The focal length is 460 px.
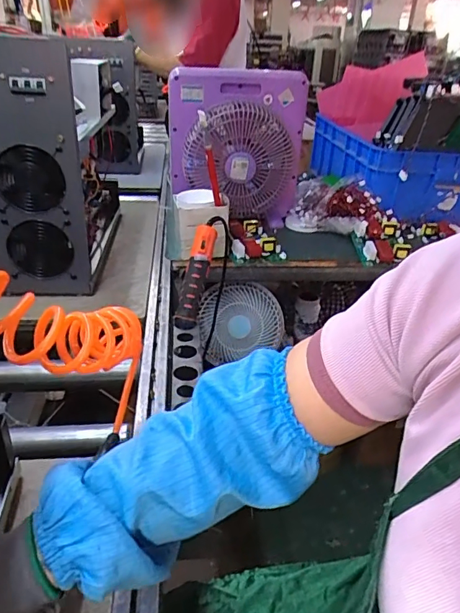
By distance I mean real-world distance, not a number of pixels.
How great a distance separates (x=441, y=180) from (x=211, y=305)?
0.641 m

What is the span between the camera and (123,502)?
1.110 feet

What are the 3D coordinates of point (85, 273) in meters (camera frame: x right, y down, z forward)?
(-0.266, -0.061, 0.856)

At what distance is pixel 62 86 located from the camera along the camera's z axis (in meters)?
0.711

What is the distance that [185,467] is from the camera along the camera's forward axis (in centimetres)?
35.1

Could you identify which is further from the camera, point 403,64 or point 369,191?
point 403,64

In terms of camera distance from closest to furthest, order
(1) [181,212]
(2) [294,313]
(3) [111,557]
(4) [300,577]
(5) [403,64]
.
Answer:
(3) [111,557] < (4) [300,577] < (1) [181,212] < (2) [294,313] < (5) [403,64]

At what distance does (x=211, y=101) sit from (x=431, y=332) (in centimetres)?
86.4

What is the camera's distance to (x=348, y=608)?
1.555ft

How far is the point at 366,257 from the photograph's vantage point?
1007 mm

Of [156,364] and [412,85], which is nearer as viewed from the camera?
[156,364]

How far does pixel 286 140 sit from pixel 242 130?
4.75 inches

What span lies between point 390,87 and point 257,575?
57.63 inches

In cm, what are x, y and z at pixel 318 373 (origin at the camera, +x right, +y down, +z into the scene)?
(6.4, 4.8, 33.4)

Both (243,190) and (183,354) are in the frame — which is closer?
(183,354)

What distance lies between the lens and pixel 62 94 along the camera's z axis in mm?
717

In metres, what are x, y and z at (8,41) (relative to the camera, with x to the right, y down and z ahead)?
(-0.291, -0.349, 0.612)

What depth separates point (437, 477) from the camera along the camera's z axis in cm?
25.1

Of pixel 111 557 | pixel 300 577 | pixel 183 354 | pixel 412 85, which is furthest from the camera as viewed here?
pixel 412 85

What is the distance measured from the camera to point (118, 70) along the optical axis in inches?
50.01

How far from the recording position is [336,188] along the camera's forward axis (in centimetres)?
113.4

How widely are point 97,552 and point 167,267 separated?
70.1 cm

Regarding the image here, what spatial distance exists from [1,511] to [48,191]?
0.505 metres
